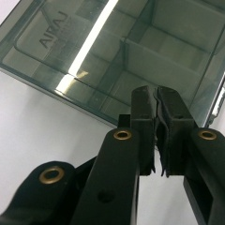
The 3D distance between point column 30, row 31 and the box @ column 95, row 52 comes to four centimetres.
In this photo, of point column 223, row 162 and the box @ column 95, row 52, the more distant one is the box @ column 95, row 52.
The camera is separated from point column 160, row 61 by thirteen centimetres.
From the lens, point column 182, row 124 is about eight centimetres away.
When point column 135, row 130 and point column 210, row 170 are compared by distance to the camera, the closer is point column 210, row 170.
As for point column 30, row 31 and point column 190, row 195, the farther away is point column 30, row 31.
